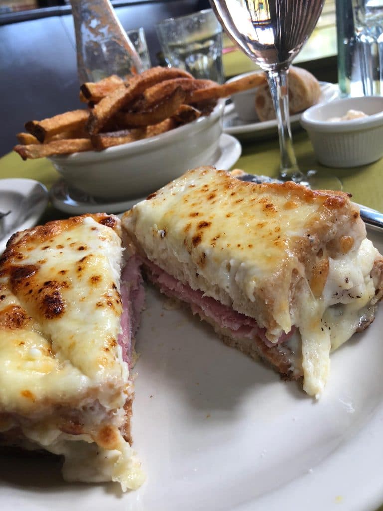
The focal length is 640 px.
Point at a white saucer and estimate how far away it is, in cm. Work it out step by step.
Location: (96, 205)
Opposite edges: (55, 207), (240, 150)
Apparent span = √((240 - 55)² + (207 - 150)²) = 194 px
Real span ≈ 14.8 cm
Distance = focal length × real span / apparent span = 640 × 14.8 / 194 = 48.8 cm
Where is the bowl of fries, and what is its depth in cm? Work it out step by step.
Location: (132, 132)
Opposite edges: (22, 157), (257, 82)
Apparent span = √((257 - 22)² + (157 - 82)²) = 247 px
Real span ≈ 17.8 cm
Distance = focal length × real span / apparent span = 640 × 17.8 / 247 = 46.1 cm
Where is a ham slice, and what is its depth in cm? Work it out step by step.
Location: (227, 321)
Opposite edges: (142, 263), (300, 374)
Apparent span = √((300 - 142)² + (374 - 263)²) = 193 px
Real span ≈ 10.8 cm
Distance = focal length × real span / apparent span = 640 × 10.8 / 193 = 35.8 cm
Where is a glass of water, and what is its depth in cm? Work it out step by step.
Location: (193, 44)
Opposite edges: (169, 18), (224, 81)
Apparent span = √((224 - 169)² + (81 - 18)²) = 84 px
Real span ≈ 9.0 cm
Distance = focal length × real span / apparent span = 640 × 9.0 / 84 = 68.6 cm
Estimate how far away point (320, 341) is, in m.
0.33
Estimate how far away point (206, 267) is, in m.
0.35
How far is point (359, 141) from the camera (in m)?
0.45
